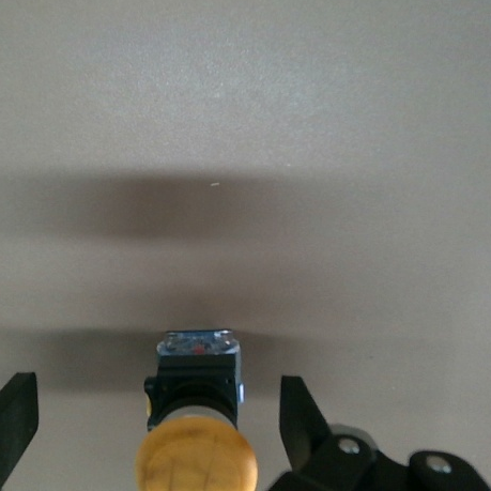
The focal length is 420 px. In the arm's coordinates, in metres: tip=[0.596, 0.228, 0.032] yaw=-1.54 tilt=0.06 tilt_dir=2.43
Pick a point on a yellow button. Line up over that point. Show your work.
Yellow button: at (190, 453)
Going straight down, the gripper lands at: (162, 386)
Offset right in the image ≈ 0.012 m
Offset up in the image ≈ 0.002 m
Image right, in the arm's axes = (cos(yaw), sin(yaw)) = (cos(-1.54), sin(-1.54)) = (0.031, -1.000)
Image up, in the arm's axes = (-sin(yaw), cos(yaw)) = (1.000, 0.031)
Move = offset right * image right + offset up * image up = 0.012 * (0.031, -1.000) + 0.002 * (1.000, 0.031) = (0.002, -0.012) m
New position = tip + move = (0.596, 0.228) + (0.002, -0.012) = (0.598, 0.216) m
Distance to move = sqrt(0.002^2 + (-0.012)^2) = 0.012 m
Lined up already (within 0.02 m)? 0.012 < 0.02, so yes
